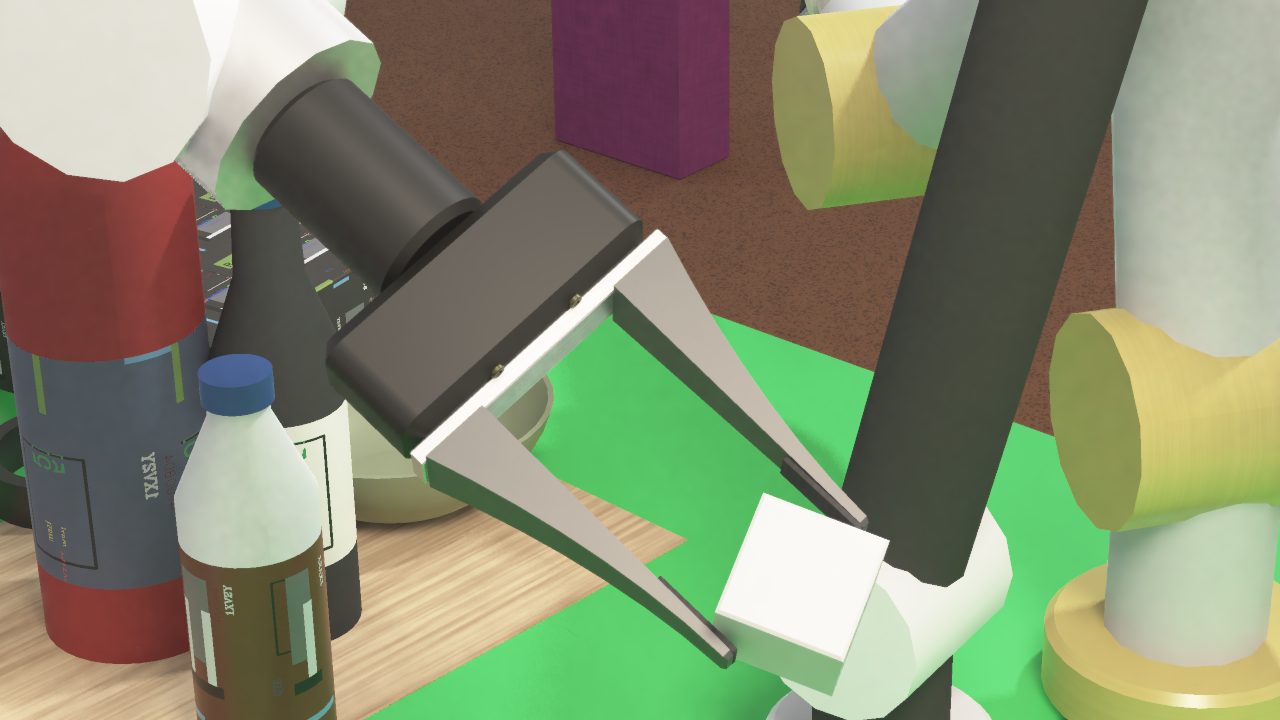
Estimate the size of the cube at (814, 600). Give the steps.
True span ≈ 4.1 cm
Endpoints: (732, 569), (861, 618)
Apparent span = √((861 − 732)² + (618 − 569)²) = 138 px
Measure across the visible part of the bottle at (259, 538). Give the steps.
True span ≈ 5.8 cm
Endpoints: (179, 545), (321, 533)
Apparent span = √((321 − 179)² + (545 − 533)²) = 143 px
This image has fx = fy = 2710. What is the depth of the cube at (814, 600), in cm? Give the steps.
Depth = focal length × true span / apparent span = 2710 × 4.1 / 138 = 80.5 cm
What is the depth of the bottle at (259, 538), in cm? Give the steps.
Depth = focal length × true span / apparent span = 2710 × 5.8 / 143 = 109.9 cm
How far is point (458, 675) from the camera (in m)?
1.228
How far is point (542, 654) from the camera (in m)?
1.243
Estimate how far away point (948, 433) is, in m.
1.017
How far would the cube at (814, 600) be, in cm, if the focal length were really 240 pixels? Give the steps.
Depth = focal length × true span / apparent span = 240 × 4.1 / 138 = 7.1 cm
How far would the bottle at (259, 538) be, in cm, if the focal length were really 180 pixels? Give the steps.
Depth = focal length × true span / apparent span = 180 × 5.8 / 143 = 7.3 cm
